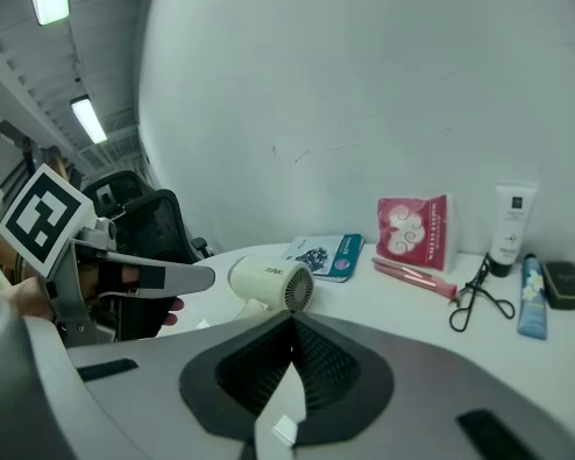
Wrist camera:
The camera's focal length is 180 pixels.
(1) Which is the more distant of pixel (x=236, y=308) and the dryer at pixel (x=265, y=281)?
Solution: pixel (x=236, y=308)
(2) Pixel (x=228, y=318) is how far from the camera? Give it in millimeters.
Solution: approximately 262 mm
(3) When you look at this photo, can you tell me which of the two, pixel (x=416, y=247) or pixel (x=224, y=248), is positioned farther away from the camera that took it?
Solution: pixel (x=224, y=248)
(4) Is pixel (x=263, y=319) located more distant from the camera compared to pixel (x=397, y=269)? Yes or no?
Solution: no
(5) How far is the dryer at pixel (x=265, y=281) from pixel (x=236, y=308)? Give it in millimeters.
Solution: approximately 117 mm
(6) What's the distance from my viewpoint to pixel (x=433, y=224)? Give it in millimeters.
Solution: approximately 191 mm
